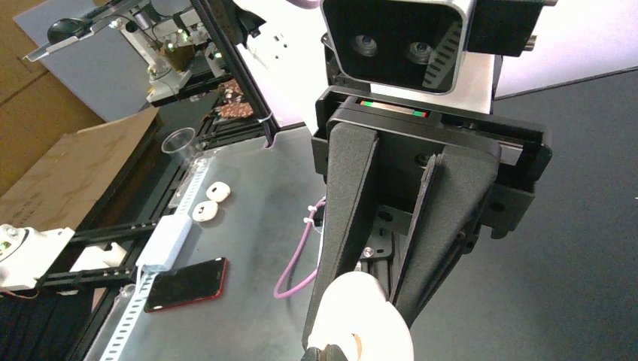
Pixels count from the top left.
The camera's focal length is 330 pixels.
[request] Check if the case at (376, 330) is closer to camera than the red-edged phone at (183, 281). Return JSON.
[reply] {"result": true}
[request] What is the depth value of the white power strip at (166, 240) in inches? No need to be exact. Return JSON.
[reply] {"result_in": 26}
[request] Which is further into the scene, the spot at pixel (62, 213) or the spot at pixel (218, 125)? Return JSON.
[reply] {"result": "spot at pixel (62, 213)"}
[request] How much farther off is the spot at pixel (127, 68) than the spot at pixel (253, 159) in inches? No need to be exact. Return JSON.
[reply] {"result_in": 97}
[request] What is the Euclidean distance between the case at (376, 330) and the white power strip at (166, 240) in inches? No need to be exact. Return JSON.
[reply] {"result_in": 25}
